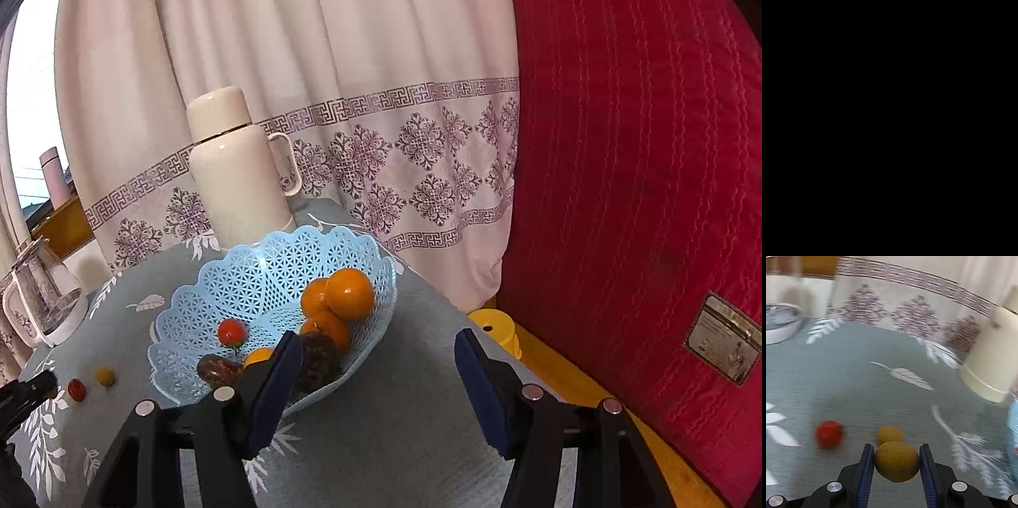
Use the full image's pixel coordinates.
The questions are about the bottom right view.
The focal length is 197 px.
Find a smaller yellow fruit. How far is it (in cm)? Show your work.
Position in the image: (889, 434)
Edges: (876, 437), (902, 432)
Apparent size = √((902 − 876)² + (437 − 432)²) = 26 px
True size ≈ 2.8 cm
Distance from the camera = focal length × true size / apparent size = 197 × 2.8 / 26 = 21.2 cm
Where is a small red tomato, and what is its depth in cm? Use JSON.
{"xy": [829, 434], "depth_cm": 17.9}
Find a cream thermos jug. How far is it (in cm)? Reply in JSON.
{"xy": [1002, 346], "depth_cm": 32.0}
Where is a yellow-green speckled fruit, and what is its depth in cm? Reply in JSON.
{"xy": [896, 462], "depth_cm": 10.9}
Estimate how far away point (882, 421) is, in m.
0.24
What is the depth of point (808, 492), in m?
0.14
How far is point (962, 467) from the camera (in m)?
0.22
